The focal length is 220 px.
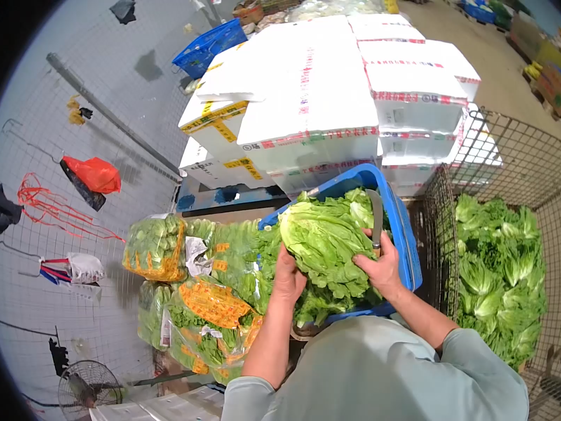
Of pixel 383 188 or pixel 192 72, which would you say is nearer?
pixel 383 188

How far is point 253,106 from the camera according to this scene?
0.754m

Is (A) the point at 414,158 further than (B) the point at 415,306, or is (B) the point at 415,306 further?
(A) the point at 414,158

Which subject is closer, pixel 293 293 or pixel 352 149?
pixel 293 293

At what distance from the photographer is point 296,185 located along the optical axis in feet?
3.143

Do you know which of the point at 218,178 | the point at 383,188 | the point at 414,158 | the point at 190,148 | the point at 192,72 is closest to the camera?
the point at 383,188

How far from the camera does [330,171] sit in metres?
0.860

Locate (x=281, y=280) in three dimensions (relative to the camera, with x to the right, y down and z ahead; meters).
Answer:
(0.000, 0.131, 0.390)

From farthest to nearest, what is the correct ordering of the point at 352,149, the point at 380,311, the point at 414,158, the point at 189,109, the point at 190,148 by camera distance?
the point at 190,148 > the point at 189,109 > the point at 414,158 > the point at 352,149 > the point at 380,311

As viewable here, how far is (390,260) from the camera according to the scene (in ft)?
1.121

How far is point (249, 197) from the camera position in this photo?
169.4cm

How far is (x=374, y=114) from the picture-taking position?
1.850 ft

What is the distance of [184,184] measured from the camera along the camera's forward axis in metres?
2.086

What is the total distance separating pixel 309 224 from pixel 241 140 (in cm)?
45.7

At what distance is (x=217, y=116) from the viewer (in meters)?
0.902

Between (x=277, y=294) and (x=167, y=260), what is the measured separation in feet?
3.306

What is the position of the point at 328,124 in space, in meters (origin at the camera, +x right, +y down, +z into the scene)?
(0.138, -0.262, 0.602)

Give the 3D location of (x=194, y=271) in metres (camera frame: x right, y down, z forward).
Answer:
(-0.542, 0.363, 1.225)

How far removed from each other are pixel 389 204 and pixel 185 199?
195.0 centimetres

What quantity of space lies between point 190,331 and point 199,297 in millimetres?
443

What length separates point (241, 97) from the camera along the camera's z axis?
0.784m

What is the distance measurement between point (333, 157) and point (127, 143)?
169.3 cm

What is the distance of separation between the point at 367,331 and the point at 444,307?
27.77 inches
